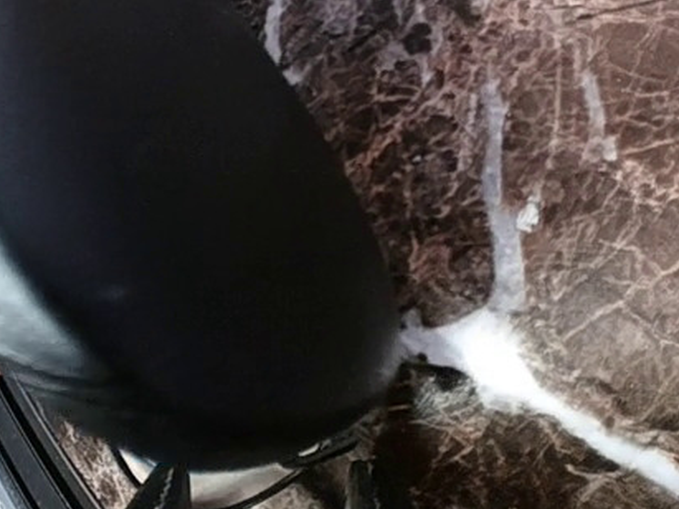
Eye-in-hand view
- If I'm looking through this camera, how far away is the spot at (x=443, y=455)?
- 9.4 centimeters
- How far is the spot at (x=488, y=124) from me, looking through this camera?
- 8.8 centimeters
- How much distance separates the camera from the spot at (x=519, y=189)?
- 8.6 centimeters
